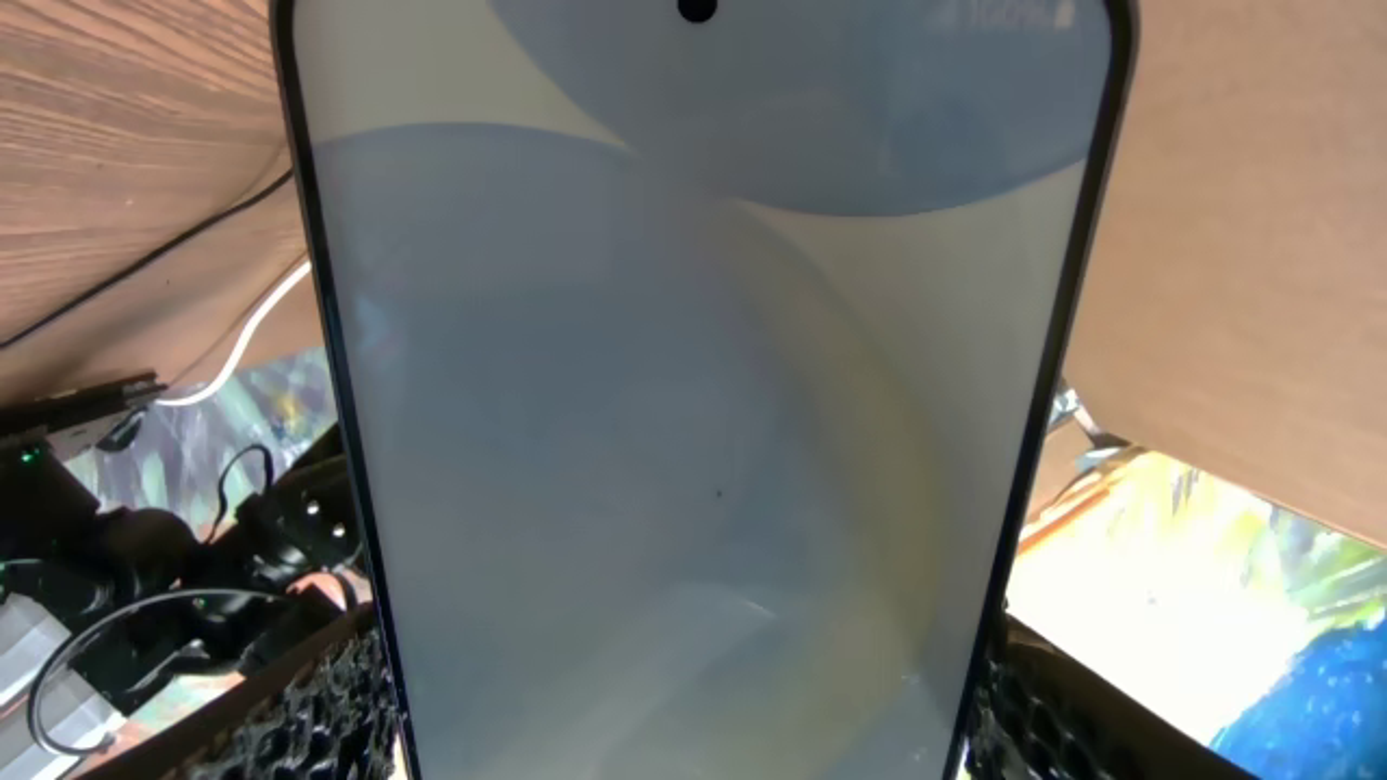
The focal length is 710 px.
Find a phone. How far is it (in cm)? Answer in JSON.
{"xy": [694, 434], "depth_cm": 7.8}
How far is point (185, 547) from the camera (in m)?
0.503
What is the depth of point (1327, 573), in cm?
108.1
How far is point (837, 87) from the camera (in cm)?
6.4
